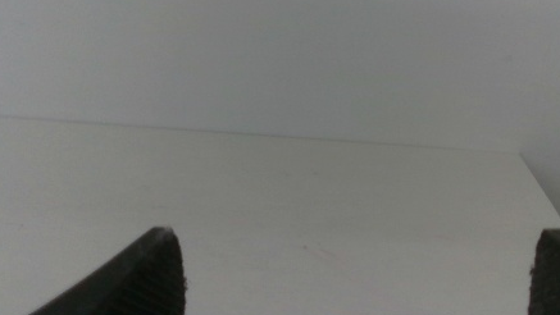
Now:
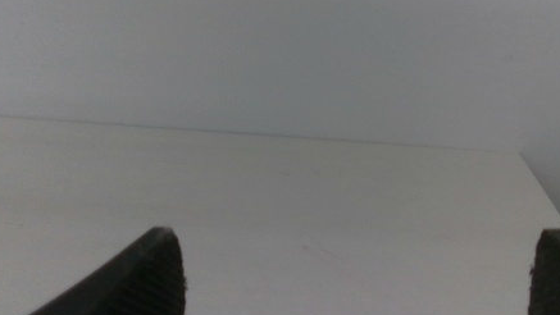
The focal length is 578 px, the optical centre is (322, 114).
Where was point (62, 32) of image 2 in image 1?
[61, 32]
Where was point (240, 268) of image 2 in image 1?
[239, 268]
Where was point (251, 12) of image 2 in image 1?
[251, 11]
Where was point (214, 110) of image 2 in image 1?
[213, 110]
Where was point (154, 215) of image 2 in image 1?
[152, 215]
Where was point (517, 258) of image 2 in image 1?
[516, 257]
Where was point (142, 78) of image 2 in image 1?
[141, 78]
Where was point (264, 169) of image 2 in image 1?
[263, 169]
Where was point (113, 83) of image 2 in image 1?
[112, 83]
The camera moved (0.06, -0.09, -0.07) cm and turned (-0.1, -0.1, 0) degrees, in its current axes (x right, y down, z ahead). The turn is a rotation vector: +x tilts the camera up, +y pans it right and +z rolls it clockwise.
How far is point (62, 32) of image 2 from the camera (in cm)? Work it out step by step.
In image 1: (61, 32)
Lens distortion: small
Corrected for the turn = (61, 32) rotated by (0.1, 0.1, 0) degrees = (62, 31)
Parallax in y = 31 - 32 = -1 px, too small to triangulate
Depth by eye ~ 64.0 cm
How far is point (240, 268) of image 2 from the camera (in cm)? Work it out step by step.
In image 1: (239, 268)
Lens distortion: small
Corrected for the turn = (239, 268) rotated by (0.1, 0.1, 0) degrees = (240, 267)
Parallax in y = 267 - 268 = -1 px, too small to triangulate
Depth by eye ~ 43.7 cm
